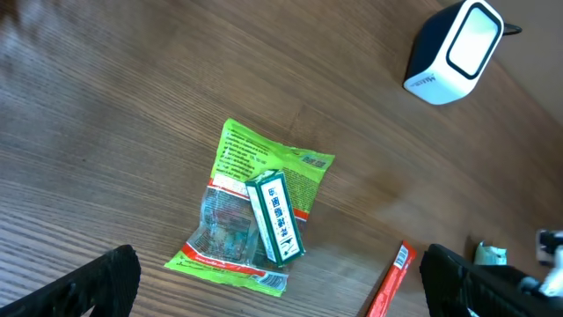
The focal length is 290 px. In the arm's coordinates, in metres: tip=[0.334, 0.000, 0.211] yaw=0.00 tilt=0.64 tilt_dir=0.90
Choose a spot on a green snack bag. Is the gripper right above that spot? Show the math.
Green snack bag: pixel (222, 255)
Going straight down, the gripper lands at: (191, 196)
Error right in the picture ≈ 0.026 m
Error up in the picture ≈ -0.055 m
Picture right, in the arm's axes = (cos(yaw), sin(yaw)) = (cos(0.00), sin(0.00)) = (1.000, 0.000)
Picture up, in the arm's axes = (-sin(yaw), cos(yaw)) = (0.000, 1.000)
Move = error right * picture right + error up * picture up = 0.026 * (1.000, 0.000) + (-0.055) * (0.000, 1.000) = (0.026, -0.055) m
New position = tip + move = (0.334, 0.000) + (0.026, -0.055) = (0.360, -0.055) m
Length of the move = sqrt(0.026^2 + (-0.055)^2) = 0.061 m
Lined up (within 0.02 m)? 0.061 >= 0.02, so no
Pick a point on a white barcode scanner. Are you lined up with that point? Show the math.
White barcode scanner: pixel (460, 34)
Going straight down, the gripper lands at: (191, 196)
Error right in the picture ≈ 0.324 m
Error up in the picture ≈ 0.207 m
Picture right, in the arm's axes = (cos(yaw), sin(yaw)) = (cos(0.00), sin(0.00)) = (1.000, 0.000)
Picture up, in the arm's axes = (-sin(yaw), cos(yaw)) = (0.000, 1.000)
Move = error right * picture right + error up * picture up = 0.324 * (1.000, 0.000) + 0.207 * (0.000, 1.000) = (0.324, 0.207) m
New position = tip + move = (0.334, 0.000) + (0.324, 0.207) = (0.658, 0.207) m
Length of the move = sqrt(0.324^2 + 0.207^2) = 0.384 m
Lined up (within 0.02 m)? 0.384 >= 0.02, so no
